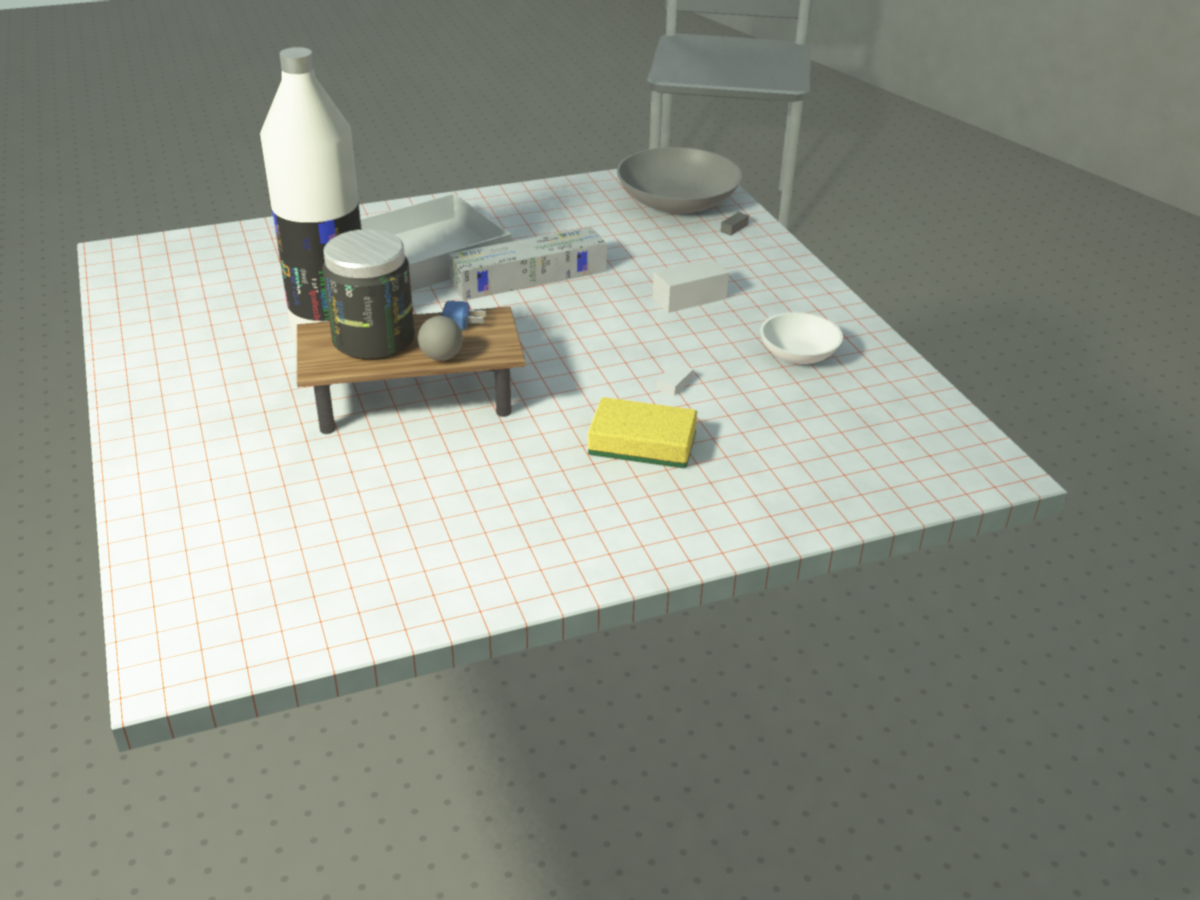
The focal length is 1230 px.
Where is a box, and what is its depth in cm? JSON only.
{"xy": [527, 263], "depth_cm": 143.1}
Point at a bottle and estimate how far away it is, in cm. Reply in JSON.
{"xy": [307, 183], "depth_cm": 121.1}
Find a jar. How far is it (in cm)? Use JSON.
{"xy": [368, 294], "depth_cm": 114.6}
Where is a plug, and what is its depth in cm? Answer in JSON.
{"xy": [462, 313], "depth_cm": 122.9}
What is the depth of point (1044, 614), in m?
2.361
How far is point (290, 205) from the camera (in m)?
1.228
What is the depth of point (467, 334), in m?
1.237
